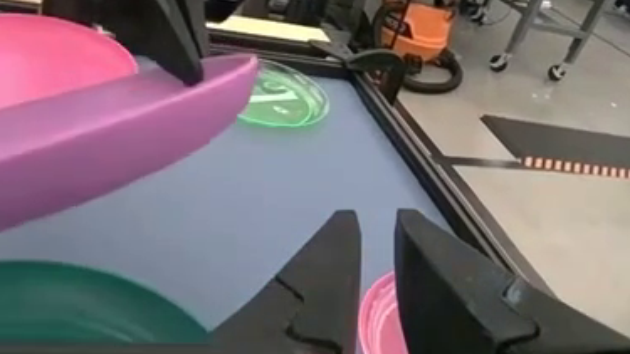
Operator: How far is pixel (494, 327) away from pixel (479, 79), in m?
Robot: About 3.267 metres.
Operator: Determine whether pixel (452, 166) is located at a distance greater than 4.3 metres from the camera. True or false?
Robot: False.
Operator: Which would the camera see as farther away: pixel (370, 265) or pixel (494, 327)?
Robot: Pixel (370, 265).
